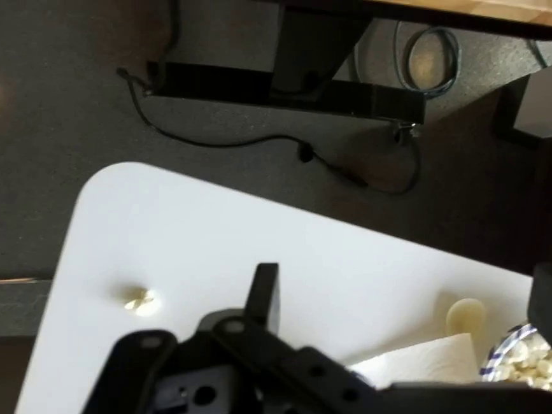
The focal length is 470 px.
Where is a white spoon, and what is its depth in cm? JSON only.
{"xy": [466, 315], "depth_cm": 43.9}
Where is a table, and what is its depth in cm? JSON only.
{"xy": [191, 236], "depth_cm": 40.7}
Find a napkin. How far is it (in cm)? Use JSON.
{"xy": [430, 363], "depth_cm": 43.7}
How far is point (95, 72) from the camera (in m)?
1.090
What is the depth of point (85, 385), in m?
0.403
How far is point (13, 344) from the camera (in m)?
0.688
